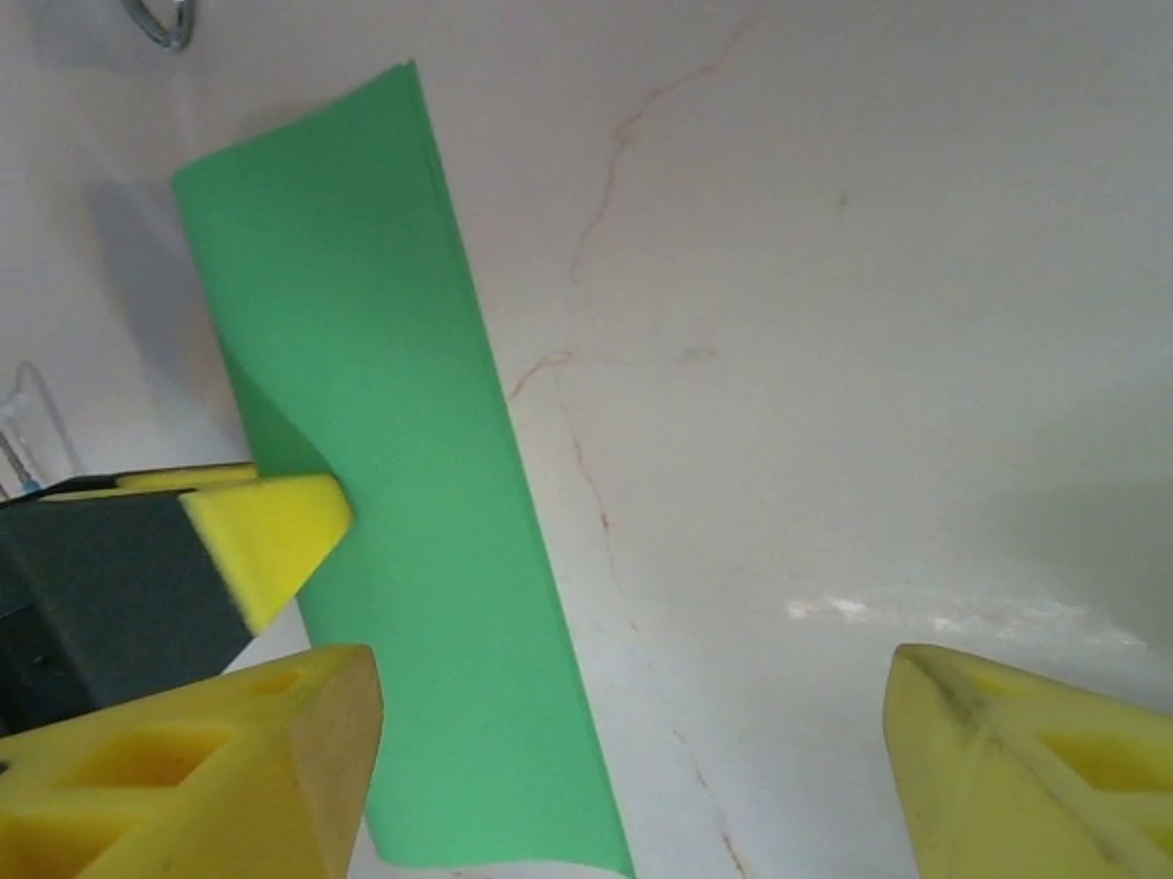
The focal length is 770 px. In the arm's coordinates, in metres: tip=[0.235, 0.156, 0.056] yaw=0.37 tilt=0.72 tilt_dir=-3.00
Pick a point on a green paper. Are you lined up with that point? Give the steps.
Green paper: at (320, 224)
Spot straight below the gripper: (813, 548)
Gap right in the picture ≈ -0.142 m
Gap up in the picture ≈ 0.045 m
Picture right, in the arm's axes = (cos(yaw), sin(yaw)) = (cos(0.37), sin(0.37)) = (0.932, 0.362)
Picture up, in the arm's axes = (-sin(yaw), cos(yaw)) = (-0.362, 0.932)
Move = gap right · picture right + gap up · picture up = -0.142 · (0.932, 0.362) + 0.045 · (-0.362, 0.932) = (-0.149, -0.009) m
Goal = tip + move = (0.235, 0.156) + (-0.149, -0.009) = (0.086, 0.147) m
Distance to move = √((-0.149)² + (-0.009)²) = 0.149 m
Lined up (within 0.02 m)? 0.149 ≥ 0.02, so no
